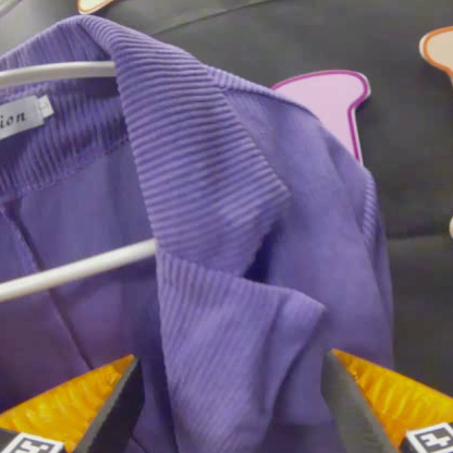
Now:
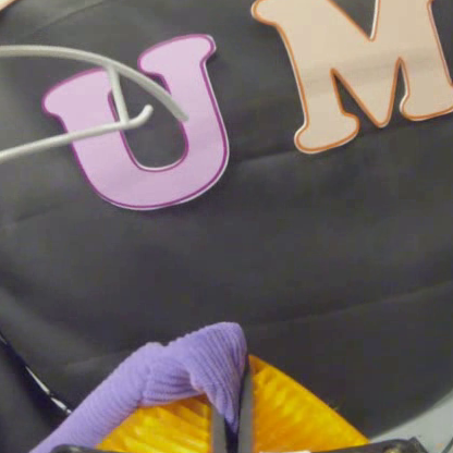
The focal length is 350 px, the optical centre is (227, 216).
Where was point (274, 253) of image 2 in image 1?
[394, 351]
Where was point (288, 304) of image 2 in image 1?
hidden
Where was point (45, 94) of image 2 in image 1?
hidden
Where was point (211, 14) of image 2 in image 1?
[363, 46]
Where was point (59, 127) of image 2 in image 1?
hidden
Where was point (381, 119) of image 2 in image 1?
out of view
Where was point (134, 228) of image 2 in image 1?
hidden
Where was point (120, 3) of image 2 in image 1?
[248, 17]
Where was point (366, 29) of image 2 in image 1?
out of view
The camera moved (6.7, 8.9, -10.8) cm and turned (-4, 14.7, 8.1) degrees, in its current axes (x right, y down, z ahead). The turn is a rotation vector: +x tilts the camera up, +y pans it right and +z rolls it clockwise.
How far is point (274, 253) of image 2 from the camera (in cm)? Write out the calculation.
Same point in image 1: (394, 351)
Lens distortion: too large to triangulate
Depth by eye ≈ 61.0 cm
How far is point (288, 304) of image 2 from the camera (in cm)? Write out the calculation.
Same point in image 1: hidden, so can't triangulate
Depth by eye ≈ 64.0 cm
